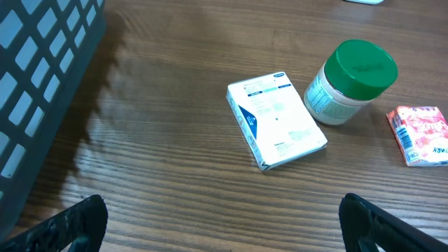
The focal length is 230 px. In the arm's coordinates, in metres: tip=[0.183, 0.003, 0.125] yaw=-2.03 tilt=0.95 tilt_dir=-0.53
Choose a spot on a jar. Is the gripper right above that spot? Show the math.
Jar: pixel (358, 73)
Where the gripper would land: (207, 230)
Offset right in the picture ≈ 0.141 m
Offset up in the picture ≈ 0.140 m
Picture right, in the arm's axes = (cos(yaw), sin(yaw)) = (cos(-2.03), sin(-2.03)) = (-0.443, -0.896)
Picture up, in the arm's axes = (-sin(yaw), cos(yaw)) = (0.896, -0.443)
Move = offset right * picture right + offset up * picture up = 0.141 * (-0.443, -0.896) + 0.140 * (0.896, -0.443) = (0.063, -0.188) m
Target = tip + move = (0.183, 0.003) + (0.063, -0.188) = (0.246, -0.185) m
Length of the move = sqrt(0.063^2 + (-0.188)^2) = 0.198 m
Lined up (within 0.02 m)? 0.198 >= 0.02, so no
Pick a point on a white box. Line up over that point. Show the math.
White box: pixel (283, 135)
Where the gripper would land: (207, 230)
Offset right in the picture ≈ 0.079 m
Offset up in the picture ≈ 0.096 m
Picture right, in the arm's axes = (cos(yaw), sin(yaw)) = (cos(-2.03), sin(-2.03)) = (-0.443, -0.896)
Picture up, in the arm's axes = (-sin(yaw), cos(yaw)) = (0.896, -0.443)
Move = offset right * picture right + offset up * picture up = 0.079 * (-0.443, -0.896) + 0.096 * (0.896, -0.443) = (0.051, -0.113) m
Target = tip + move = (0.183, 0.003) + (0.051, -0.113) = (0.234, -0.110) m
Length of the move = sqrt(0.051^2 + (-0.113)^2) = 0.124 m
Lined up to begin with (within 0.02 m)? 0.124 >= 0.02, so no
